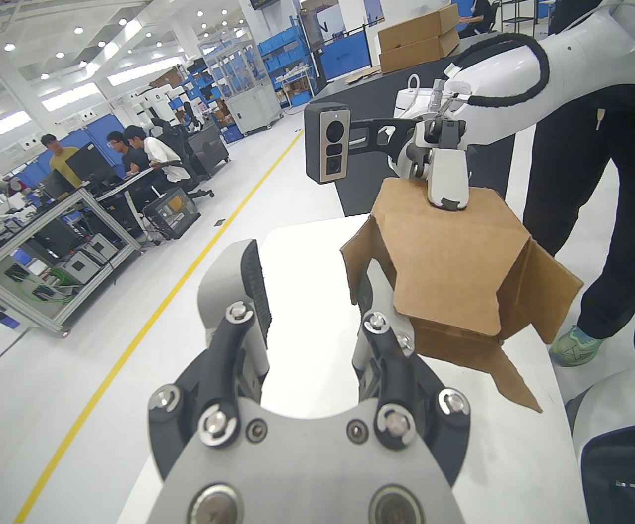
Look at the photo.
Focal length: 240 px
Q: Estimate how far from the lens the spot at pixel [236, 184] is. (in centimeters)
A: around 331.4 centimeters
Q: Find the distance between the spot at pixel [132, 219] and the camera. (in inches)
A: around 103.9 inches
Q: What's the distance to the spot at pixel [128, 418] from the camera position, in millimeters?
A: around 1224 millimeters
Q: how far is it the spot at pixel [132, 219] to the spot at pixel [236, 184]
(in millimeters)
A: around 1355 millimeters
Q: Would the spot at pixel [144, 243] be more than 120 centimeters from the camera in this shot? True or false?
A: true
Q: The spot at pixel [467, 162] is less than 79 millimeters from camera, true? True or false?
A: false
